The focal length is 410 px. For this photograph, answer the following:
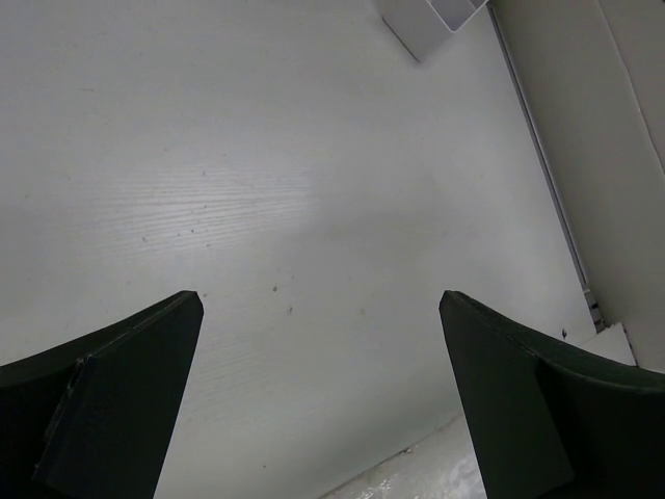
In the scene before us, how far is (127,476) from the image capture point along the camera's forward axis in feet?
0.329

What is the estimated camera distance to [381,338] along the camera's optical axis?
0.463 m

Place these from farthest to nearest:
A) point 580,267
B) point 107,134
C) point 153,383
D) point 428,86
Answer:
point 580,267 → point 428,86 → point 107,134 → point 153,383

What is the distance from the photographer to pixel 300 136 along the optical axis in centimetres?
47.3

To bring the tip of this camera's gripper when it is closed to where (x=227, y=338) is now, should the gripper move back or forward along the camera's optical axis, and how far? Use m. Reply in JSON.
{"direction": "forward", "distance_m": 0.226}

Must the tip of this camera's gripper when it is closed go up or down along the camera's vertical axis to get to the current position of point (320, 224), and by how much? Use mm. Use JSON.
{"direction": "up", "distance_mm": 51}

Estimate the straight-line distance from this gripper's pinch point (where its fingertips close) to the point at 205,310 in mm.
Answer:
252

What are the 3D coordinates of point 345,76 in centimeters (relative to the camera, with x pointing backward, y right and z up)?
(-53.3, 1.3, 23.5)

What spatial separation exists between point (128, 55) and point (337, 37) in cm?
27.2

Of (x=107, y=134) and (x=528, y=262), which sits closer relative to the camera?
(x=107, y=134)

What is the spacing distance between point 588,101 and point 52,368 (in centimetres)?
87.0

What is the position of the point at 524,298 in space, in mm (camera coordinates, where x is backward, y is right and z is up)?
(-615, 287, -66)

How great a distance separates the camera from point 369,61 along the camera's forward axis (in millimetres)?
563

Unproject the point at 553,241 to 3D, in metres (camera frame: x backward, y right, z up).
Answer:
(-0.695, 0.375, 0.024)

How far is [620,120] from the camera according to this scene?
0.684 m

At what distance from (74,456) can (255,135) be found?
0.401 meters

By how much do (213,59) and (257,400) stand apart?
0.357m

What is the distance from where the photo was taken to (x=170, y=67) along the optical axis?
0.409 metres

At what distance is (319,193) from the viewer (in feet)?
1.530

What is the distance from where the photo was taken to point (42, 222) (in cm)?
32.2

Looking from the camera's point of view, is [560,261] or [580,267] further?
[580,267]

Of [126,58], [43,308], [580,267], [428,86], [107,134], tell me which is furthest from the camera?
[580,267]

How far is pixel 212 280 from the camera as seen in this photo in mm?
381

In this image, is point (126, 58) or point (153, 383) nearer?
point (153, 383)

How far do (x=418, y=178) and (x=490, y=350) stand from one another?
47.8cm

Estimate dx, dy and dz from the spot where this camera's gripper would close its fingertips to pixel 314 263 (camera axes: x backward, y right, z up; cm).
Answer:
(-29.2, -1.7, 0.7)

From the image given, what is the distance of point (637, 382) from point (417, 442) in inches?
17.27
